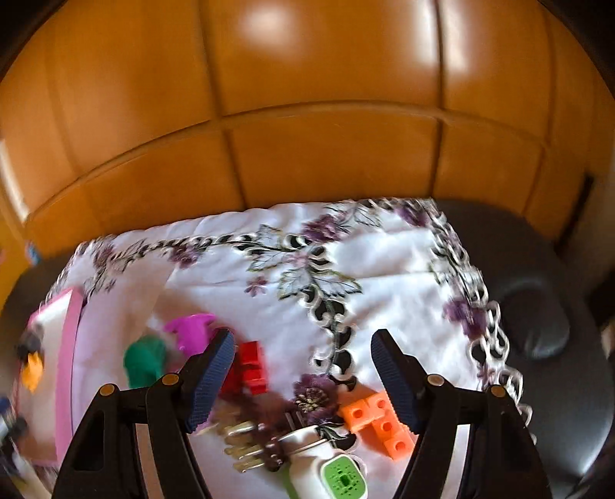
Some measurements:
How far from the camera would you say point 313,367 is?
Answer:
20.4 cm
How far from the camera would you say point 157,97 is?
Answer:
26.7 cm
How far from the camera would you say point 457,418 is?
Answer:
5.0 cm
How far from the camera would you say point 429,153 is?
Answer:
36.8 cm
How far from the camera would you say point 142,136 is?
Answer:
31.2 cm
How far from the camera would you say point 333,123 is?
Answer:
33.8 cm
